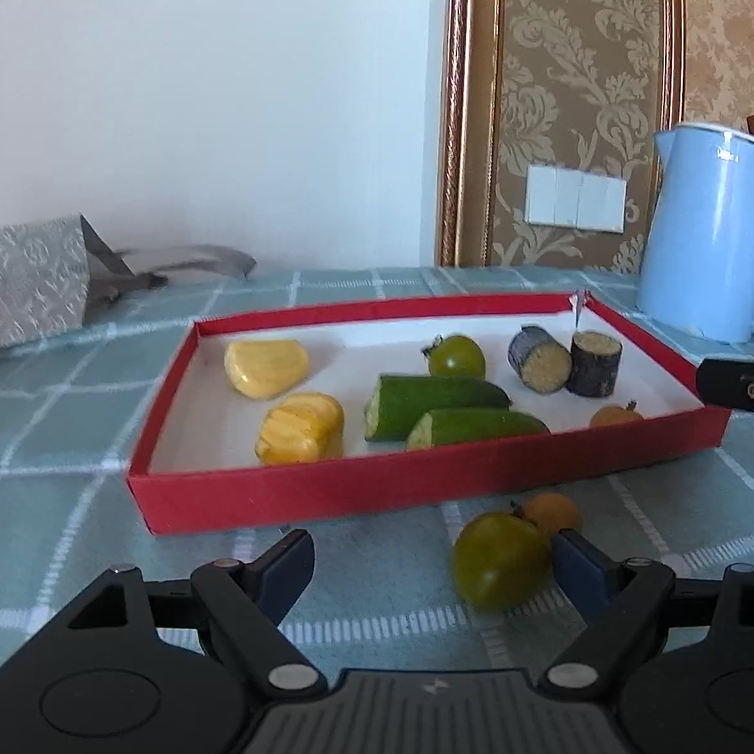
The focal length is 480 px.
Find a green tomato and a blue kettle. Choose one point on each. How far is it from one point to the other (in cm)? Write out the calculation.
Green tomato: at (456, 358), depth ≈ 28.1 cm
Blue kettle: at (726, 236), depth ≈ 39.6 cm
Difference across the image ≈ 32.7 cm
Depth difference = 39.6 - 28.1 = 11.5 cm
Distance = sqrt(difference across the image^2 + depth difference^2) = sqrt(32.7^2 + 11.5^2) = 34.7 cm
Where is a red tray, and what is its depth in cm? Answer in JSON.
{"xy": [313, 493], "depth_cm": 18.1}
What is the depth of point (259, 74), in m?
0.527
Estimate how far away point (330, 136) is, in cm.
60.6
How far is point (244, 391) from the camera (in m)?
0.268
